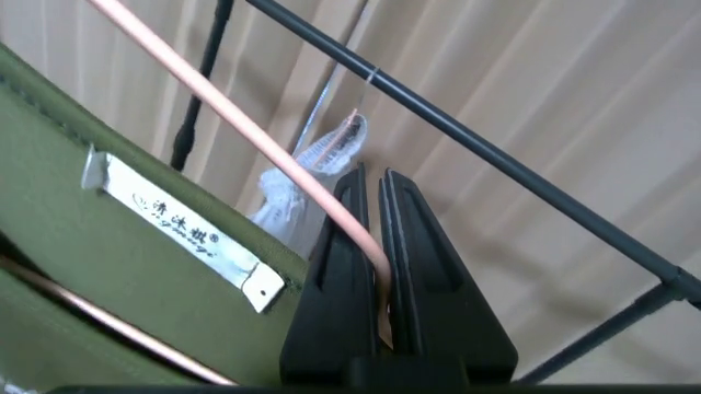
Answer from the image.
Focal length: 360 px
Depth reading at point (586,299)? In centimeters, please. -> 80.1 centimeters
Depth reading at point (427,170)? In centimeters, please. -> 78.4 centimeters
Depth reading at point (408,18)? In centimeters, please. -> 63.8 centimeters
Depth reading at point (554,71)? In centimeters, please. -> 61.0 centimeters
